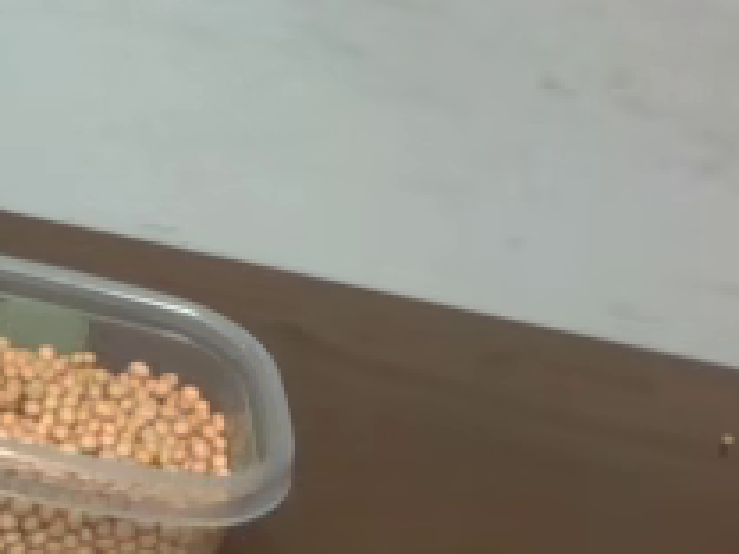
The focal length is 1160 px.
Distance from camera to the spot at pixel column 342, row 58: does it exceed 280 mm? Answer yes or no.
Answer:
yes
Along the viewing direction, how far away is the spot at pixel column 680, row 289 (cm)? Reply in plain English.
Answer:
From the lens, the spot at pixel column 680, row 289 is about 71.8 cm away.
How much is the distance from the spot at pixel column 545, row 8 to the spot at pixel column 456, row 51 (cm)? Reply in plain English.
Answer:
The distance of the spot at pixel column 545, row 8 from the spot at pixel column 456, row 51 is about 4.7 cm.
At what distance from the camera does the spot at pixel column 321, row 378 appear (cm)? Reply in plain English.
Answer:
The spot at pixel column 321, row 378 appears at a camera distance of 54.3 cm.
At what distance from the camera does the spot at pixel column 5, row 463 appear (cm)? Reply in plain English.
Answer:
The camera is separated from the spot at pixel column 5, row 463 by 28.3 cm.
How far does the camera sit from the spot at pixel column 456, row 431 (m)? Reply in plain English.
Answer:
The distance from the camera to the spot at pixel column 456, row 431 is 0.540 m.
